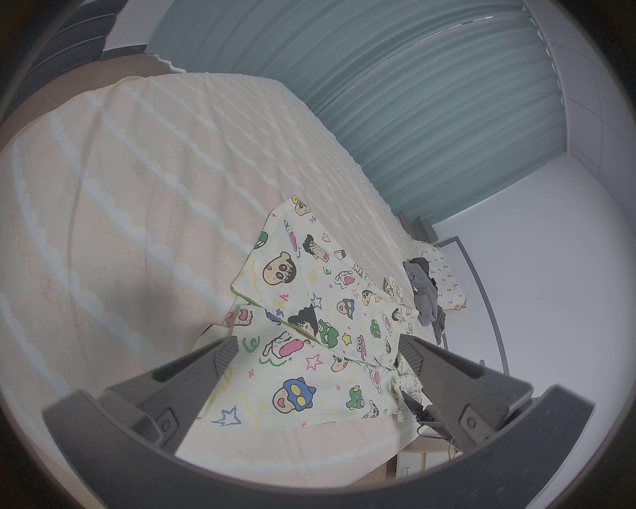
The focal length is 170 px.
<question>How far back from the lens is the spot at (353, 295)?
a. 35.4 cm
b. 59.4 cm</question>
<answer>a</answer>
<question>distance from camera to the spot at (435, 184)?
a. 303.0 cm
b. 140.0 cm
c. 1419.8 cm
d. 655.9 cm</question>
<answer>b</answer>
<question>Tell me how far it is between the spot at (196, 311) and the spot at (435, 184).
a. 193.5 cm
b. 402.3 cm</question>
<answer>a</answer>
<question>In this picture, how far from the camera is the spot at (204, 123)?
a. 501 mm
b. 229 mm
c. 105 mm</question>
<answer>b</answer>
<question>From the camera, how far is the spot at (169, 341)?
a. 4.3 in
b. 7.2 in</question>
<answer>a</answer>
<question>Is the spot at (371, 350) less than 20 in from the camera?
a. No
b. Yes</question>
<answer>b</answer>
